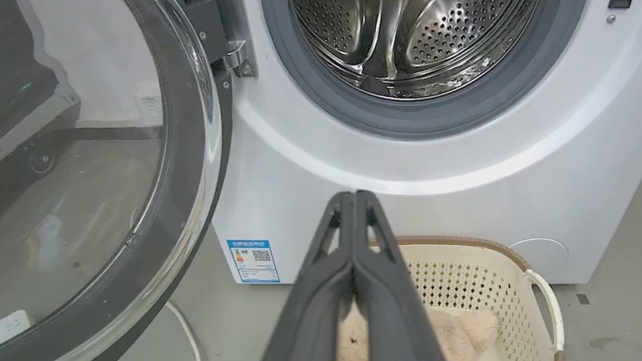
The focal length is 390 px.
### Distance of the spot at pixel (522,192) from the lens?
~50.5 cm

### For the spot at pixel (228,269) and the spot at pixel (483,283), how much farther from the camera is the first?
~20.3 cm

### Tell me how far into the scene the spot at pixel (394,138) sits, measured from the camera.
~50.5 cm

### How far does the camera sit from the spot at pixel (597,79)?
~41.6 cm

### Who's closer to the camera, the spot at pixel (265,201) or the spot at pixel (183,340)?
The spot at pixel (265,201)

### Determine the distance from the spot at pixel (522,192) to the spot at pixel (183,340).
~58.7 cm

